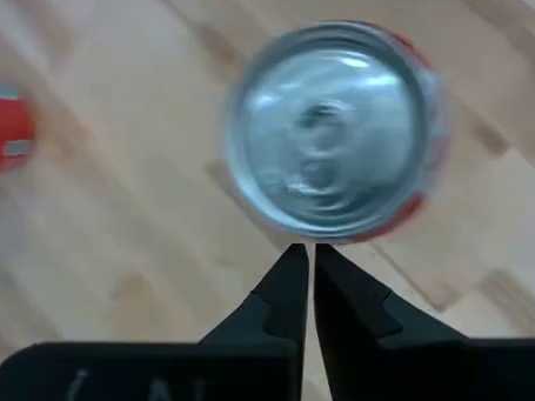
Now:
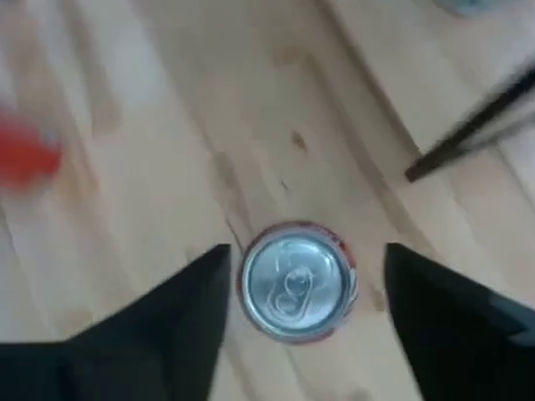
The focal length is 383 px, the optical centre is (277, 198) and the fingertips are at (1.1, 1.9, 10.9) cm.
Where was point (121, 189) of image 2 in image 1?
[108, 124]
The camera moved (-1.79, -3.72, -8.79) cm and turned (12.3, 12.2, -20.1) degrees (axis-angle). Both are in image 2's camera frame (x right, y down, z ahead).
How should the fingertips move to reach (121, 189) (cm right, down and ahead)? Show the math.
Same point in image 1: (108, 124)
Lens distortion: small
Corrected for the turn = (108, 124) rotated by (-12.3, -12.2, 20.1) degrees = (35, 129)
Shift in x = 35 − 121 = -86 px
Pixels from centre = 35 − 277 = -242 px
Depth = (focal length × move right − pixels from centre × move ahead) / shift = (383 × (-1.79) − (-242) × (-8.79)) / (-86) = (-685.57 − 2127.18) / (-86) = -2812.75 / (-86) = 32.7 cm
Right of the camera ≈ -13.5 cm
Down from the camera ≈ -0.7 cm
Offset = (right, down, depth) − fingertips = (-13.5, -0.7, 32.7) − (1.1, 1.9, 10.9) = (-14.6, -2.6, 21.8) cm
Would closing now pinch that exact spot? no
